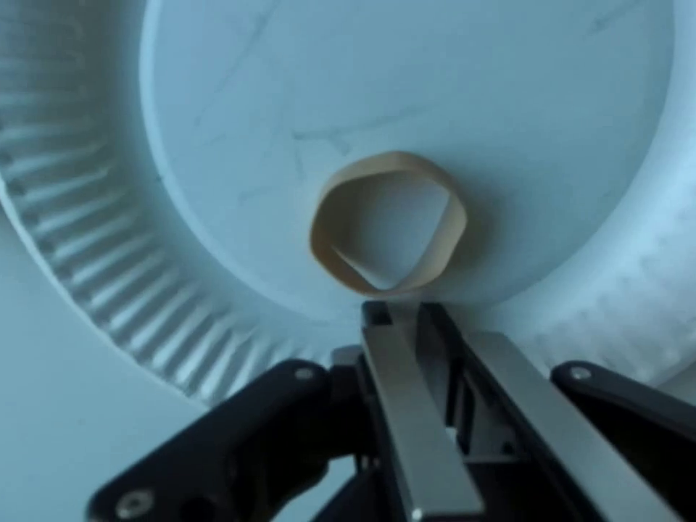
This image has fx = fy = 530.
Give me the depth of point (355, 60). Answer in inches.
5 inches.
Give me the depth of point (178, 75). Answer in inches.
6 inches.
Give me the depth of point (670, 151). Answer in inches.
6 inches.
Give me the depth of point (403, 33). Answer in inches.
5 inches.
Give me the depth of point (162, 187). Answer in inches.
6 inches.
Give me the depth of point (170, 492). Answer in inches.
3 inches.
